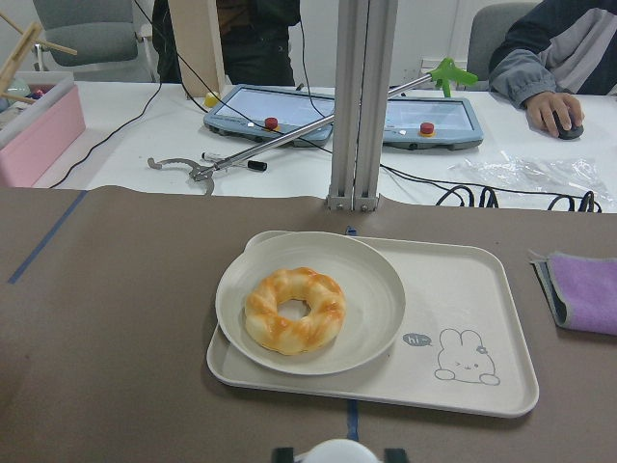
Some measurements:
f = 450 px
> am i right that pixel (141, 42) is further from camera than pixel (588, 224)
Write 1 for yes and 0 for no.
1
> Okay, pixel (362, 226) versus pixel (565, 91): which one's closer to the camera?
Pixel (362, 226).
> Tell me: pixel (312, 346) or pixel (359, 204), which is nearer the camera?
Pixel (312, 346).
> What's the camera's distance to pixel (570, 88)?
47.7 in.
> Can you estimate how far pixel (565, 91) is from pixel (570, 88)?
0.5 in.
